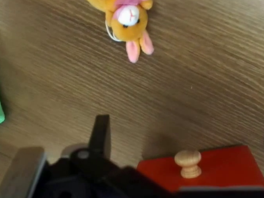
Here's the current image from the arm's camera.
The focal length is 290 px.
Prompt: In this image, which is closer: the orange plush bunny at pixel [127, 10] or the spot at [30, 104]? Reply in plain English.
Response: The closer one is the orange plush bunny at pixel [127, 10].

Prompt: What distance is there between the spot at [227, 138] and the orange plush bunny at pixel [127, 10] in cm? Reply in plain English.
Response: 16.3 cm

Prompt: Quick one: depth of the spot at [58, 27] in cm? Reply in plain English.
Response: About 30.3 cm.

